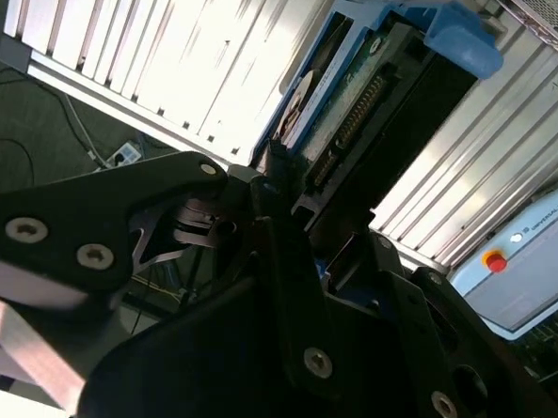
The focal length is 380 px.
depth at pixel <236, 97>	52.4 cm.
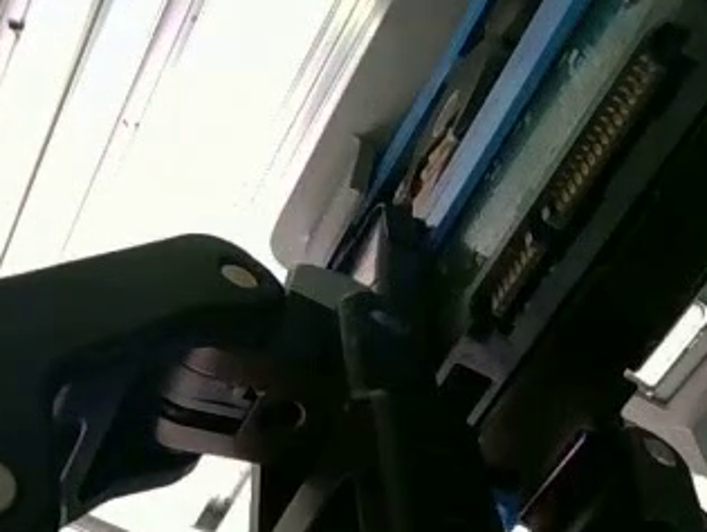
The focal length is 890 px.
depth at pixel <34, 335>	8.6 cm.
